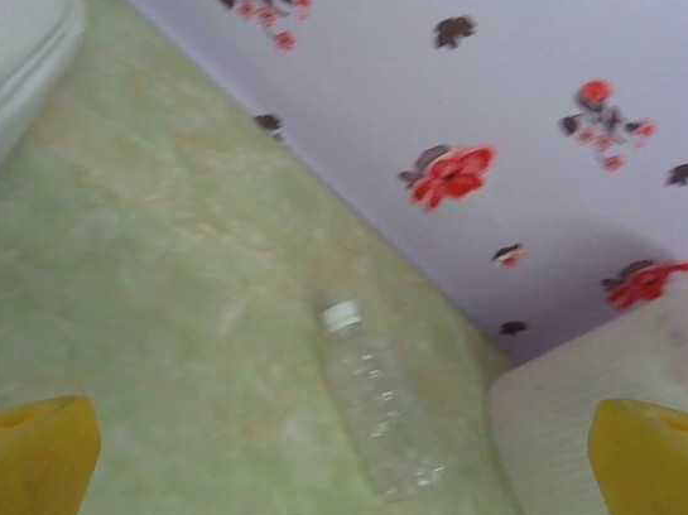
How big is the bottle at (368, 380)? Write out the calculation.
Real span ≈ 15.9 cm
Edge pixels: (337, 306), (416, 493)
Span in the image = √((416 − 337)² + (493 − 306)²) = 203 px
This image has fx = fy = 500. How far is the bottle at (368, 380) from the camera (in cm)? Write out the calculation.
Depth = focal length × real span / span in the image = 500 × 15.9 / 203 = 39.2 cm
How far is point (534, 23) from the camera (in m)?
0.51
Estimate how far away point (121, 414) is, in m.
0.29
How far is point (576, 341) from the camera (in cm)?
60.1
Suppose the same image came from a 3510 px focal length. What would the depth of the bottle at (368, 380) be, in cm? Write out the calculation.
Depth = focal length × real span / span in the image = 3510 × 15.9 / 203 = 274.9 cm
